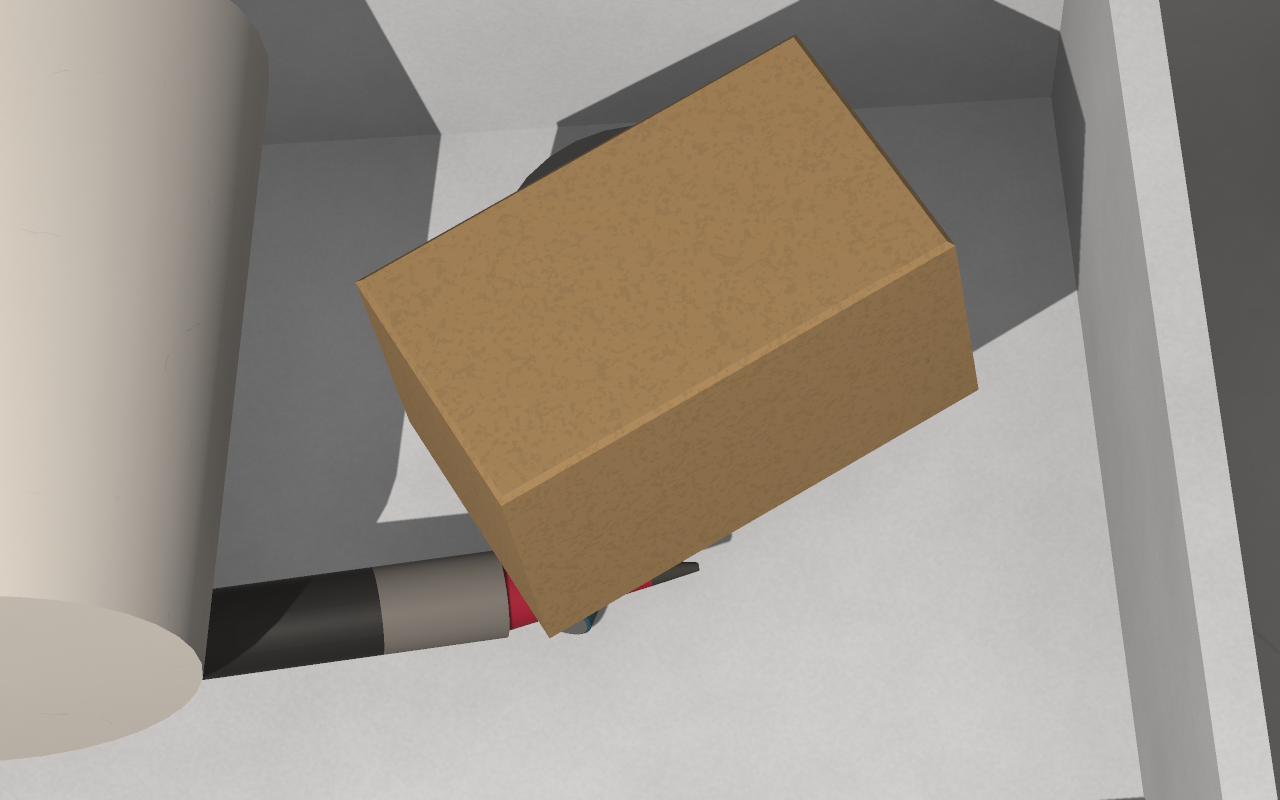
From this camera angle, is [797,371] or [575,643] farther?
[575,643]

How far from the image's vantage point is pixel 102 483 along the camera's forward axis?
1.927 ft

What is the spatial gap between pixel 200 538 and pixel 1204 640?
13.8cm

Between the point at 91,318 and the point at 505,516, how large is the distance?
62mm

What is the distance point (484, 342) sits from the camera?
611mm

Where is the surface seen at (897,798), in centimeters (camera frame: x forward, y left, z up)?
(66.1, -3.9, -6.0)

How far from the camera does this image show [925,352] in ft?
2.06

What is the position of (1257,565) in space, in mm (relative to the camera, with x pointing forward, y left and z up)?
(683, -96, -26)

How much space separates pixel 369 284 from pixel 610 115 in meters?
0.11

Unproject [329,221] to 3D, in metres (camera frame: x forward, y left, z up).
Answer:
(0.711, 0.050, 0.029)

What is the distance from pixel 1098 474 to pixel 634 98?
0.10 metres

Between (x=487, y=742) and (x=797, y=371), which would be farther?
(x=487, y=742)

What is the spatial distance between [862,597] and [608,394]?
8.9 centimetres

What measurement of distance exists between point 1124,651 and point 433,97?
144 mm

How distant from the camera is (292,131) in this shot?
0.72 meters

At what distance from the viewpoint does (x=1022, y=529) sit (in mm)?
683

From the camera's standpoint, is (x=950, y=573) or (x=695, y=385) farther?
(x=950, y=573)

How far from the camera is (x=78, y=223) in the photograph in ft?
1.95

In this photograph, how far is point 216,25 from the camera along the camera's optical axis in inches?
24.51

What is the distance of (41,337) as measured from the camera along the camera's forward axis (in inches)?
23.16

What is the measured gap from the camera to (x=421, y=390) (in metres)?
0.61
